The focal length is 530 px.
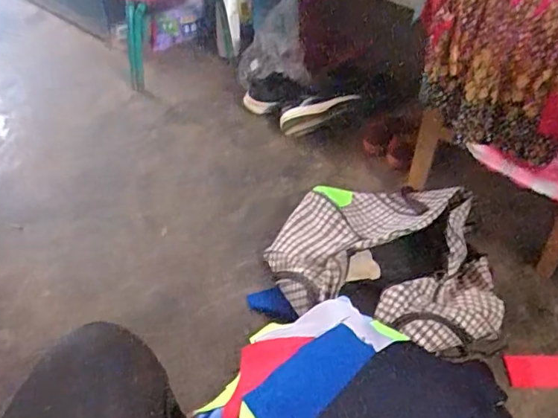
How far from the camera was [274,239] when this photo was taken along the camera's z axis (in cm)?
112.9

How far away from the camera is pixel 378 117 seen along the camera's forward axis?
1.378m

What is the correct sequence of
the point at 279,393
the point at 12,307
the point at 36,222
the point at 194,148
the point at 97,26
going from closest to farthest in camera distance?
the point at 279,393
the point at 12,307
the point at 36,222
the point at 194,148
the point at 97,26

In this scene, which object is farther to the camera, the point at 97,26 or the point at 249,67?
the point at 97,26

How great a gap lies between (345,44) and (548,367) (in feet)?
3.026

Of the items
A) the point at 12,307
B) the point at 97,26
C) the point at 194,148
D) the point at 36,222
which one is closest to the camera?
the point at 12,307

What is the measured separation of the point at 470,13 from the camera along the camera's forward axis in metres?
0.912

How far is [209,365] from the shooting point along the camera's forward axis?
1.041 meters

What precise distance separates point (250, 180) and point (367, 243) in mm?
358

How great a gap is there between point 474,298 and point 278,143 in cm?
61.9

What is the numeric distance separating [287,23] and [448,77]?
0.604 meters

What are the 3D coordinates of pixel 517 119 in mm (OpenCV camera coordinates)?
(436, -164, 949)

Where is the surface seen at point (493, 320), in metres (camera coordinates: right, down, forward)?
(0.408, 0.214, 0.990)

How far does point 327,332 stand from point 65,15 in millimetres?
1443

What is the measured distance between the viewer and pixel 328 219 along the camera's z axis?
1.146m

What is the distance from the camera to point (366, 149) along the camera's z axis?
1.341 metres

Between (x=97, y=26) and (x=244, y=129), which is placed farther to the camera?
(x=97, y=26)

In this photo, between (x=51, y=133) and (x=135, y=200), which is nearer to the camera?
(x=135, y=200)

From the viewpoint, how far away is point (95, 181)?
1.290 meters

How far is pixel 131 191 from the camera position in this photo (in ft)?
4.169

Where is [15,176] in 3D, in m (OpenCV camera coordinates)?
(-0.627, -0.077, 1.316)

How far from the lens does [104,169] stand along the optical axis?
1.325m

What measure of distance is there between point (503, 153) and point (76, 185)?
0.947 meters
